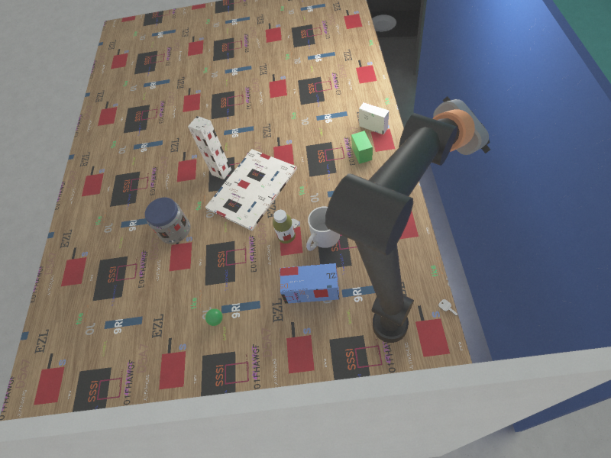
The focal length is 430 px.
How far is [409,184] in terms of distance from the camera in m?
0.452

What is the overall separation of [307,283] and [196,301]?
0.952 feet

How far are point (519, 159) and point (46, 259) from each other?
1.323 meters

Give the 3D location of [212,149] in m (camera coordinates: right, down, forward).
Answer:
(-0.246, -0.212, 1.138)

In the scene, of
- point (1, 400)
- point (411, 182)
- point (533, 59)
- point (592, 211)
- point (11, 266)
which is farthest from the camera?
point (11, 266)

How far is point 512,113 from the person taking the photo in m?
1.182

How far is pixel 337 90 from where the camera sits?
1.372 m

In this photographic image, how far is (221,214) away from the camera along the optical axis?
3.819 feet

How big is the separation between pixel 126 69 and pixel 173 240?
818 mm

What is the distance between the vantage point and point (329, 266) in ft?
3.194

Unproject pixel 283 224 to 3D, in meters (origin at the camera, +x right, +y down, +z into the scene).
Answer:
(-0.053, -0.012, 1.036)

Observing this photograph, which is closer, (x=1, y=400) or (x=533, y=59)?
(x=533, y=59)

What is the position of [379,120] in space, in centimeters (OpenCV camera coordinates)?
(21.0, -30.7, 121.0)

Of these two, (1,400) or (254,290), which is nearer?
(254,290)

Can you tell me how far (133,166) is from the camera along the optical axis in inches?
51.53

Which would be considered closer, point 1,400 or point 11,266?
point 1,400

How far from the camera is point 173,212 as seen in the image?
1.071m

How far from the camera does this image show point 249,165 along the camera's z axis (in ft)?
4.075

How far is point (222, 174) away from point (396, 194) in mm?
902

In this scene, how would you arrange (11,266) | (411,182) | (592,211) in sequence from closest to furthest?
(411,182)
(592,211)
(11,266)

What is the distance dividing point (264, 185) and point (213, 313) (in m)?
0.394

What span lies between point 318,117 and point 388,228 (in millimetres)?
1007

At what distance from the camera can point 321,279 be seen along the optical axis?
960 mm
